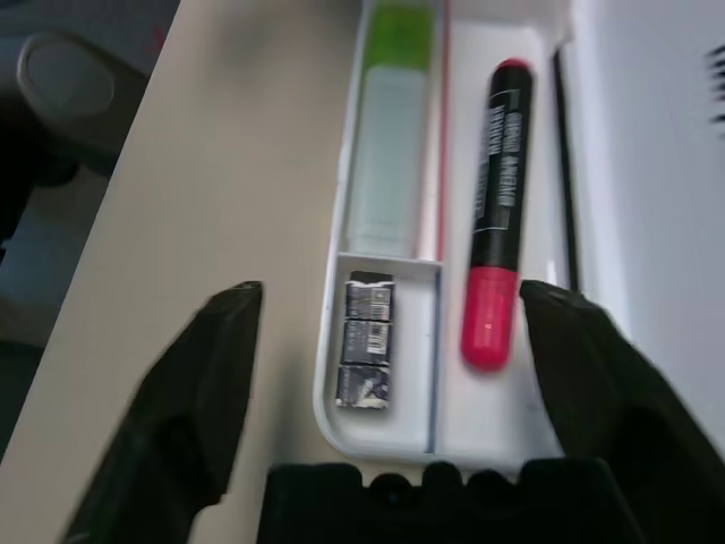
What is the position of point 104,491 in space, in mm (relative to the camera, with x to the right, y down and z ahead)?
(-35, 31, 62)

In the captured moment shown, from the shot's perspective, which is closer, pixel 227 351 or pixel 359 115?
pixel 227 351

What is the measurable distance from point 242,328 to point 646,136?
0.15 metres

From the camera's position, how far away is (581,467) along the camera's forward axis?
63mm

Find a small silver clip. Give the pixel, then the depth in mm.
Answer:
(369, 339), 142 mm

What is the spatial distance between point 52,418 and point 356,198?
126 millimetres

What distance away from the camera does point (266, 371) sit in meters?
0.15

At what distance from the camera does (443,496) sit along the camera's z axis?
0.06 meters

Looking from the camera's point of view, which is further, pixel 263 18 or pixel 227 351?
pixel 263 18

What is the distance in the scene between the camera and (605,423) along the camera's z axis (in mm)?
81

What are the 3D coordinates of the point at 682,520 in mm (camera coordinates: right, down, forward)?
(50, 38, 67)

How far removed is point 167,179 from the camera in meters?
0.17

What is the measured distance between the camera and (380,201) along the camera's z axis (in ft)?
0.55

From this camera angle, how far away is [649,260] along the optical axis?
0.14 metres

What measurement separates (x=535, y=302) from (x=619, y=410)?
3.9 centimetres

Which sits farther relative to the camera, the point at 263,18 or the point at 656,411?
the point at 263,18

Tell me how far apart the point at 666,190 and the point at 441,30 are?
0.379ft

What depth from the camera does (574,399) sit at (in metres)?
0.09
